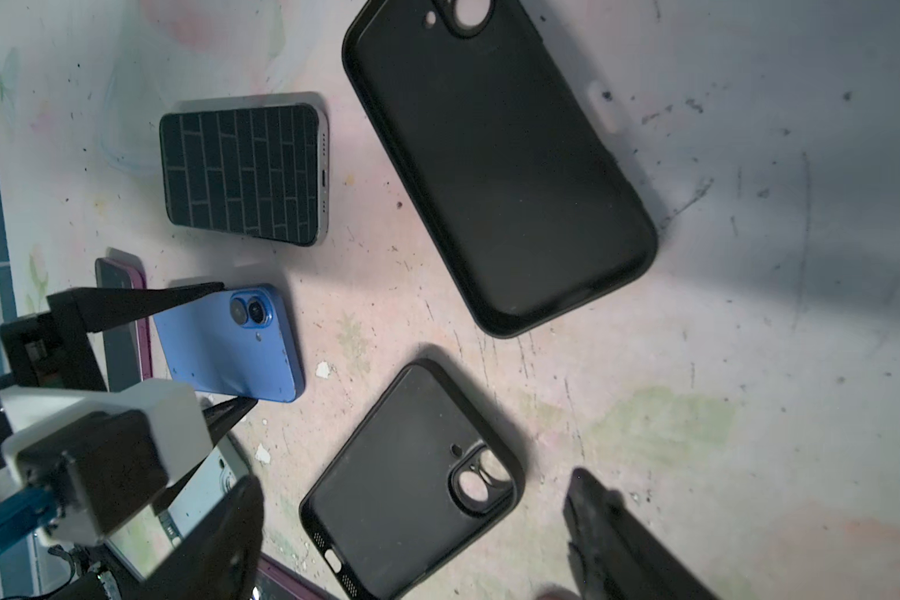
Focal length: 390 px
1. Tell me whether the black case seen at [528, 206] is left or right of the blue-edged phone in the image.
Right.
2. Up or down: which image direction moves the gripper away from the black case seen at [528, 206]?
Down.
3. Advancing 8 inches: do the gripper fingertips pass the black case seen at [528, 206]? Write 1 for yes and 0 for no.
1
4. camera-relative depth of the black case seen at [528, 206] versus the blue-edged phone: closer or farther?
Closer.
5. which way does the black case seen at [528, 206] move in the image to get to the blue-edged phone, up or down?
Down.
